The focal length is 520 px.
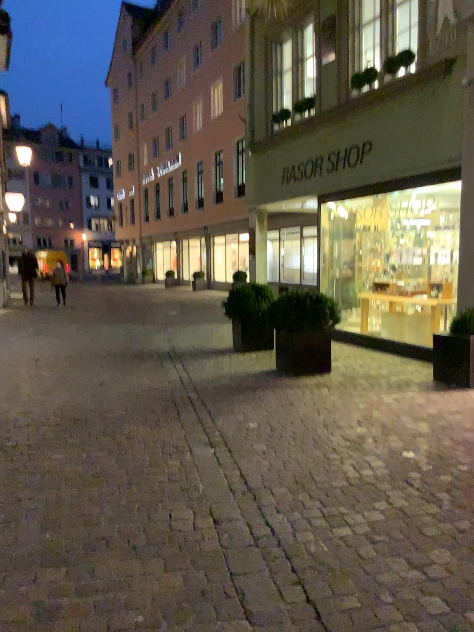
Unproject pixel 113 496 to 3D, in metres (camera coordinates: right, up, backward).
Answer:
(-0.67, -1.02, -2.85)

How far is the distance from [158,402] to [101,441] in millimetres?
1097

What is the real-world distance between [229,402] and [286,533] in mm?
2315

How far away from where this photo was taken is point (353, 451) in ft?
11.6

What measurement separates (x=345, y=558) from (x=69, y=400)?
3219mm

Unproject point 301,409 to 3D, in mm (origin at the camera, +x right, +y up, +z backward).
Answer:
(565, -873, -4531)

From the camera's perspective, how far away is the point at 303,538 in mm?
2455

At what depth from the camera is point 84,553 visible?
2.30m

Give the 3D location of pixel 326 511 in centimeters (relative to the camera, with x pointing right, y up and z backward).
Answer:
(47, -105, -271)

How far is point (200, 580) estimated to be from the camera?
2129 mm

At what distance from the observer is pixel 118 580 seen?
2111mm

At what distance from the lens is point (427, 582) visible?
2.11 meters

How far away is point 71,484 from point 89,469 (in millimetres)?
221

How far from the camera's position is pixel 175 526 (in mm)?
2553

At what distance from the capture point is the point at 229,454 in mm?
3529

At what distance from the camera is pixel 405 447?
359cm

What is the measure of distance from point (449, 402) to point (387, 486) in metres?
1.97
